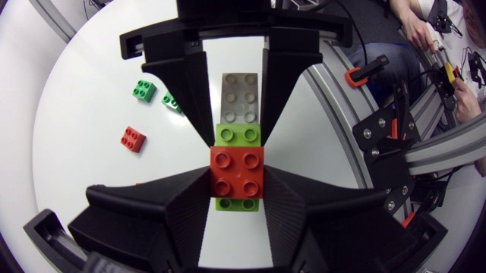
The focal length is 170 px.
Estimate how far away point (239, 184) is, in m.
0.098
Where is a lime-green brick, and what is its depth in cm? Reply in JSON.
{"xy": [235, 135], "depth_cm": 12.2}
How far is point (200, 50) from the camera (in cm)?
11.3
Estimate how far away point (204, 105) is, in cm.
11.5
